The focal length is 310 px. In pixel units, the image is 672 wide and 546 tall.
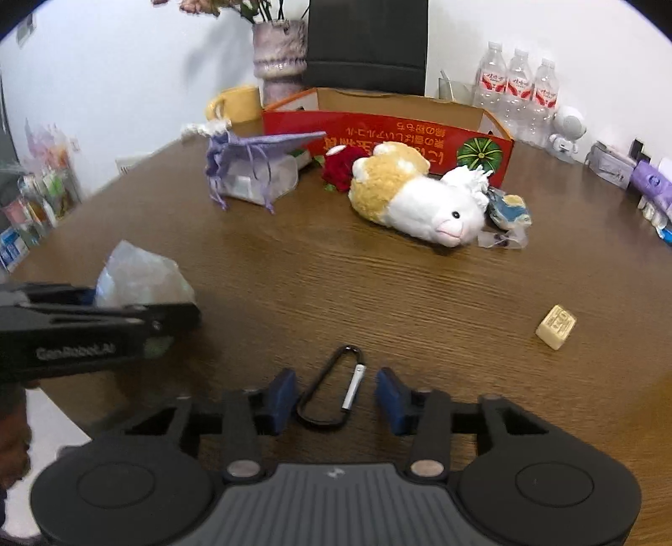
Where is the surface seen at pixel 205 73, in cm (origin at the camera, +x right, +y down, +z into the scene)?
(-39.8, -69.8, 70.0)

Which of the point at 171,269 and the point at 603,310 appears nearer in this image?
the point at 171,269

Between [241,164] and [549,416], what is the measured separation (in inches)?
13.00

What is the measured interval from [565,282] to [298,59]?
0.694 meters

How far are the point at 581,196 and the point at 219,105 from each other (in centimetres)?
73.9

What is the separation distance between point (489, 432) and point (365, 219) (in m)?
0.249

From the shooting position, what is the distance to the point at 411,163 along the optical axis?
253mm

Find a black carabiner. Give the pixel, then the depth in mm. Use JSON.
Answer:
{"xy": [332, 391], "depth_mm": 171}

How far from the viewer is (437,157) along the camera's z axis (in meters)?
0.348

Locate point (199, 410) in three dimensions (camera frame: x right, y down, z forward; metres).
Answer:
(-0.040, 0.032, 0.082)

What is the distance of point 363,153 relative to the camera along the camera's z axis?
0.310 meters

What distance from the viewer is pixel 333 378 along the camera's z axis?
0.176 metres

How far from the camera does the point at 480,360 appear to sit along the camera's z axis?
18.1cm

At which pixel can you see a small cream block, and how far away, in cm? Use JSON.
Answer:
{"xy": [557, 326], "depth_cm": 18.2}

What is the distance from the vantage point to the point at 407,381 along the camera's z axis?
0.174m

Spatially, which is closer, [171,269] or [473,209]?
[171,269]

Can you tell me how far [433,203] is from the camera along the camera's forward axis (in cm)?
23.3

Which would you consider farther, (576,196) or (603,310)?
(576,196)

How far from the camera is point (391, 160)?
24.9cm

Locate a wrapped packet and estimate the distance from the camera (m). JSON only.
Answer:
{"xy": [506, 210], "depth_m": 0.277}
